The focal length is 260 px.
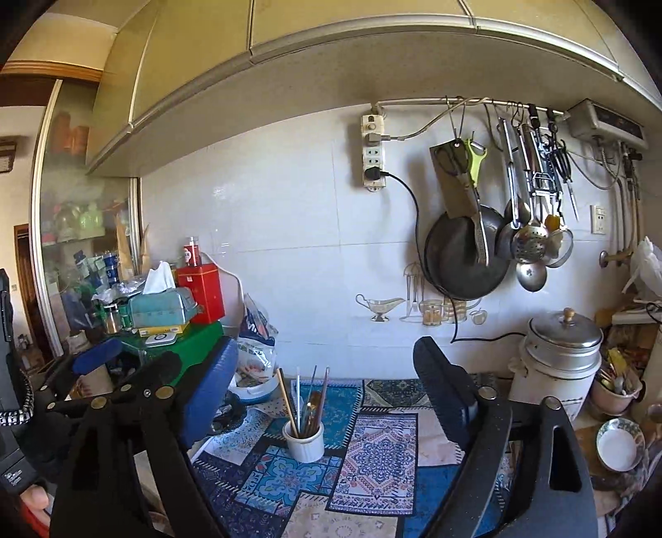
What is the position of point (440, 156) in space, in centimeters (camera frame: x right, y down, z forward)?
(26.6, -26.8, 49.6)

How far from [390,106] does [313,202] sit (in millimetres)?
340

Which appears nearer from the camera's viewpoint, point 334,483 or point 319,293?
point 334,483

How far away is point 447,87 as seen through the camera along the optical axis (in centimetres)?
42.7

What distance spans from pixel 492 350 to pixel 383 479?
0.460 meters

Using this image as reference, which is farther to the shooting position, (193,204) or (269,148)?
(193,204)

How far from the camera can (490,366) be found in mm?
604

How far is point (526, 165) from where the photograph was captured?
40.8 cm

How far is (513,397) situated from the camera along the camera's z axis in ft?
1.552

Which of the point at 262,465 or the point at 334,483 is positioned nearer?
the point at 334,483

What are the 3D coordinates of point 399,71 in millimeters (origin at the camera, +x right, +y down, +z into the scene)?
(157, -420, 392)

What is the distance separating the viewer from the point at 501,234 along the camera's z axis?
0.471 metres

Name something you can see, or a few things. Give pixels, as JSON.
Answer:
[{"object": "bowl", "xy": [619, 445]}, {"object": "white rice cooker", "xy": [559, 364]}]

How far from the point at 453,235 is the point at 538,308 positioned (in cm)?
37.2

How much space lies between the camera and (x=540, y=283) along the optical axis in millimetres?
455

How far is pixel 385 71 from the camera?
39.6 cm

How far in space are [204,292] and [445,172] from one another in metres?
0.756

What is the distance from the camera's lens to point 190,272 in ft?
2.451
